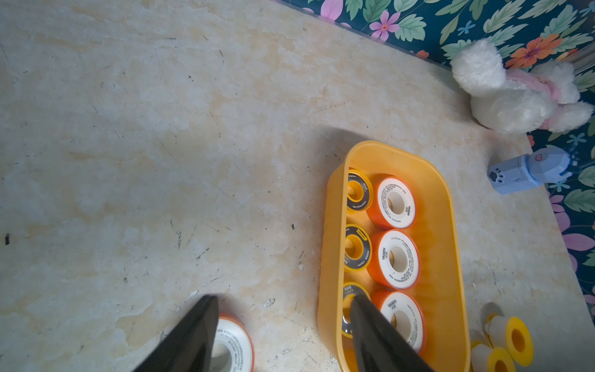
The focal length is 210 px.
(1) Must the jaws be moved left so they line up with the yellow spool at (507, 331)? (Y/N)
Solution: N
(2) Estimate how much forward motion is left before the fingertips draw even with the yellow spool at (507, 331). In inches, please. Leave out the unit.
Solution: 4.5
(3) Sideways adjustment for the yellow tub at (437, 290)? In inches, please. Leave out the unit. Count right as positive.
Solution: 7.0
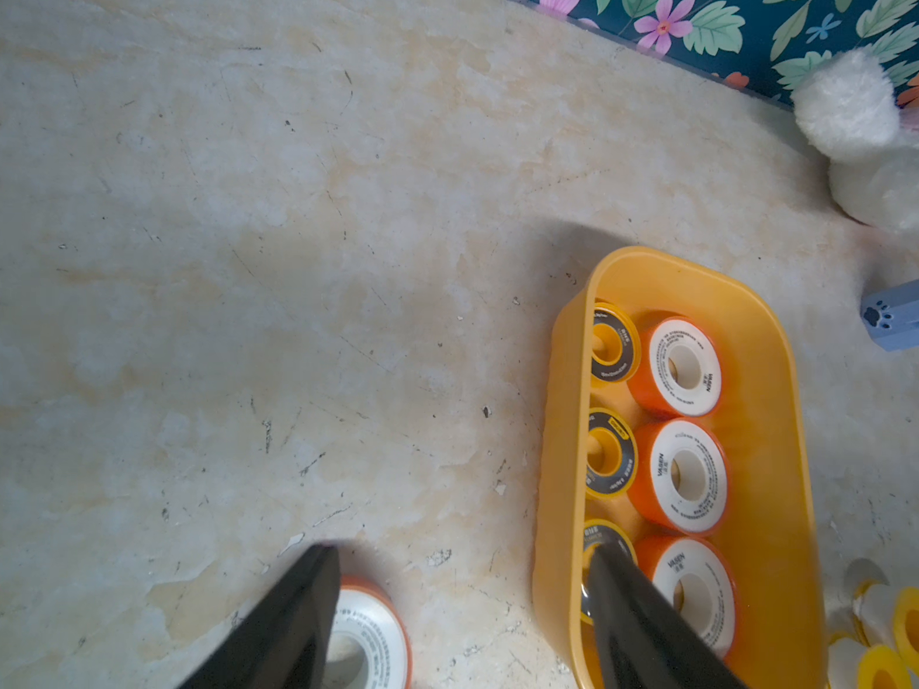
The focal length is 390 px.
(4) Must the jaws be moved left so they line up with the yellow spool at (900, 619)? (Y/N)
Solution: N
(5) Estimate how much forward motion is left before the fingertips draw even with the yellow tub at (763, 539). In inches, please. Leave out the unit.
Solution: 4.0
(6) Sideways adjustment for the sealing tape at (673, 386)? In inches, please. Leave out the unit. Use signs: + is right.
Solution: 5.4
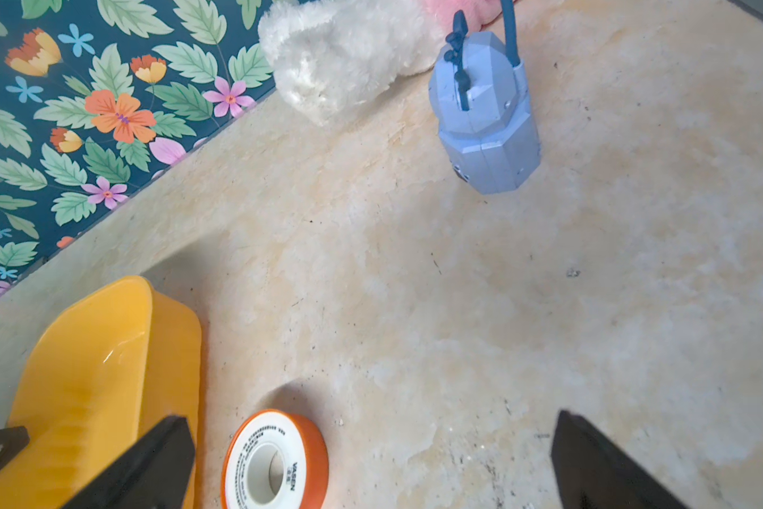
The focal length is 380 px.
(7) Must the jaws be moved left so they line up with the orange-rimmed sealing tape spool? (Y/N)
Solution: Y
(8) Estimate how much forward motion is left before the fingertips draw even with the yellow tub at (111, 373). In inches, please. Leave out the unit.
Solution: 8.5
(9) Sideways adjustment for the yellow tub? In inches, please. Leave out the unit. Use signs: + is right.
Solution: -10.0
